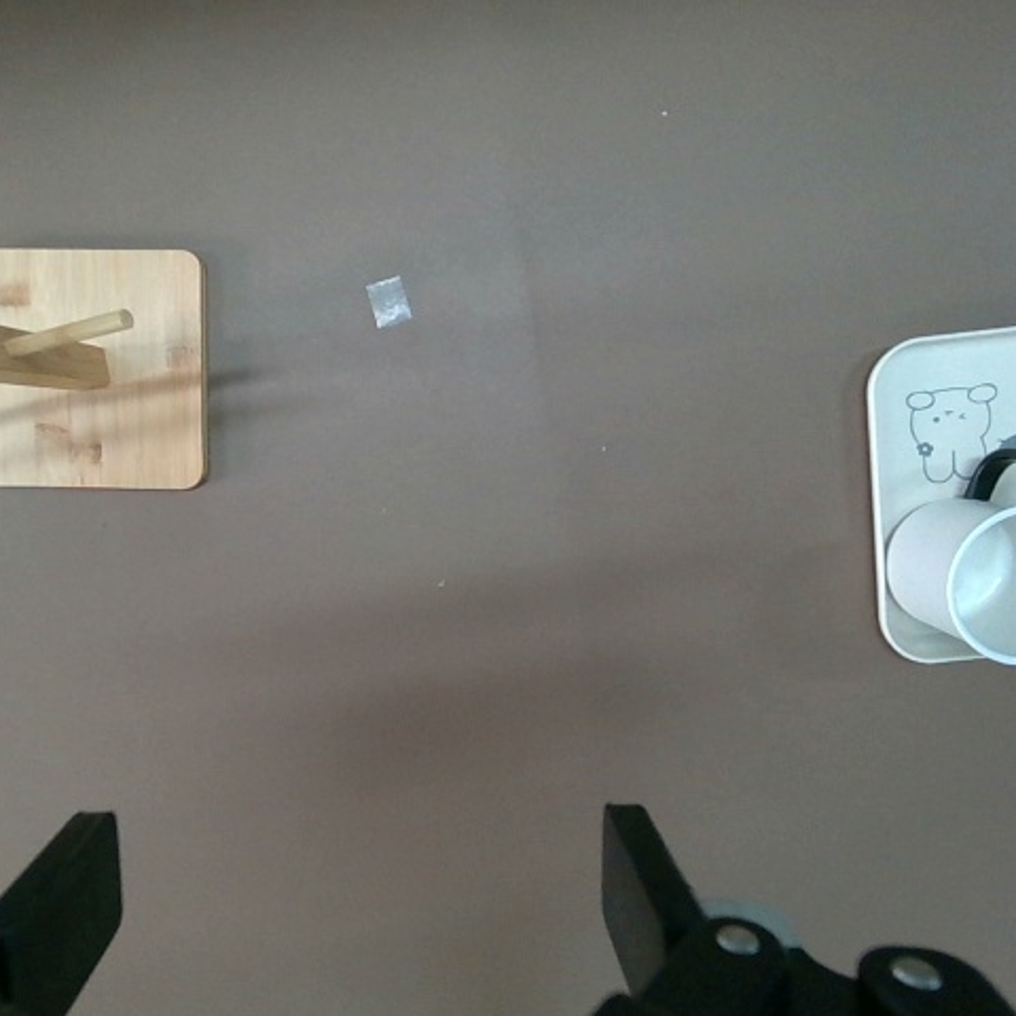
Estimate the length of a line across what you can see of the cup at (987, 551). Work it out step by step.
Real size: about 13.0 cm
Endpoints: (987, 456), (987, 657)
Size in pixels = 657 - 456 = 201 px
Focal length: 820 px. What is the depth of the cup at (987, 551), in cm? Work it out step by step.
Distance from the camera = focal length * real size / size in pixels = 820 * 13.0 / 201 = 53.0 cm
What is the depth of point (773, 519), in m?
0.556
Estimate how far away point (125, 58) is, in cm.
53.9
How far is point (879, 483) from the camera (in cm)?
54.9
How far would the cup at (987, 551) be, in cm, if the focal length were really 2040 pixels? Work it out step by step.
Distance from the camera = focal length * real size / size in pixels = 2040 * 13.0 / 201 = 131.9 cm
